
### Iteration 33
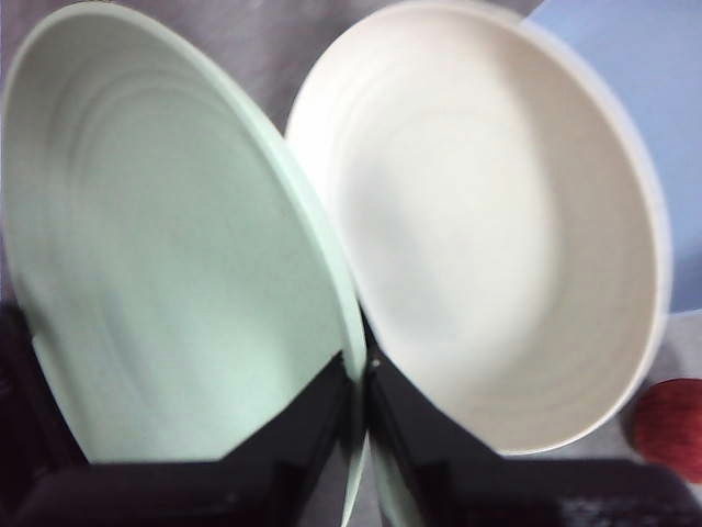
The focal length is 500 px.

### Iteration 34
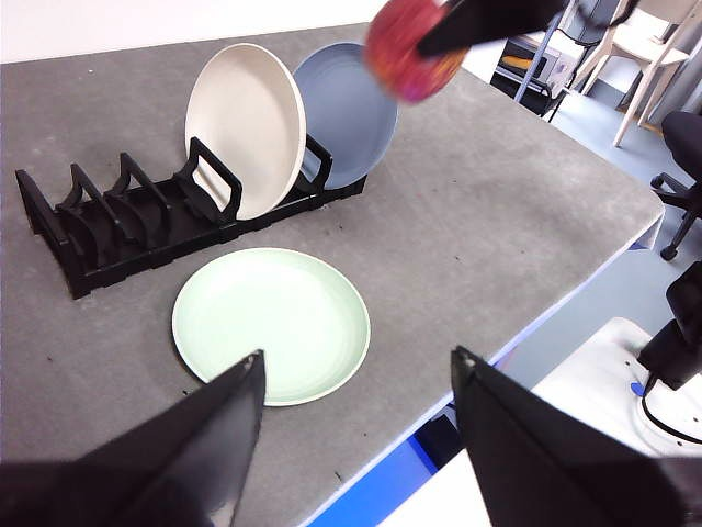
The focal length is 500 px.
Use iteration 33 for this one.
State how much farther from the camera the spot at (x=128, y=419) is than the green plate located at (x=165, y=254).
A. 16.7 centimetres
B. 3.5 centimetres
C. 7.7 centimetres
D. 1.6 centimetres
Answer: B. 3.5 centimetres
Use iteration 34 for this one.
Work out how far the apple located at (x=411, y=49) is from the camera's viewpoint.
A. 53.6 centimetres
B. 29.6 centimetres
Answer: B. 29.6 centimetres
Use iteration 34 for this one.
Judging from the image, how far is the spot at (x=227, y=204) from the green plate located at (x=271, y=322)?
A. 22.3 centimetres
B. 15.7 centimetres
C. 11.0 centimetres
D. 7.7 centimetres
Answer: B. 15.7 centimetres
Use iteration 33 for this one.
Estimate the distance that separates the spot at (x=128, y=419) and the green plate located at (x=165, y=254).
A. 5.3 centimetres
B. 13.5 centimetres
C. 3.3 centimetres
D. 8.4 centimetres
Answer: D. 8.4 centimetres
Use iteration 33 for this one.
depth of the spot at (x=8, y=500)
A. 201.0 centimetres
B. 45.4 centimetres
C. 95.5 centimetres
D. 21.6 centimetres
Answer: D. 21.6 centimetres
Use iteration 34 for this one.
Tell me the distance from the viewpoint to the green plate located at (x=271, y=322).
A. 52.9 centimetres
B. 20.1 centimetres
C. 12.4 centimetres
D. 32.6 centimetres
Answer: A. 52.9 centimetres
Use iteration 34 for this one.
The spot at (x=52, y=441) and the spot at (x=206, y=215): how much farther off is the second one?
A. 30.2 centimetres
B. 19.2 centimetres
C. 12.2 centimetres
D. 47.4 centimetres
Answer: B. 19.2 centimetres
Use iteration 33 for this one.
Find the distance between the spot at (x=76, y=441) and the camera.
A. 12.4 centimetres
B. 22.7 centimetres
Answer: B. 22.7 centimetres
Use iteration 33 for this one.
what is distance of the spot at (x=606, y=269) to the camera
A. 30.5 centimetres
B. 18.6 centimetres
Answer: B. 18.6 centimetres
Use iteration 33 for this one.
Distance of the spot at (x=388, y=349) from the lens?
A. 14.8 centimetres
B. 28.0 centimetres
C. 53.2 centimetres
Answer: B. 28.0 centimetres
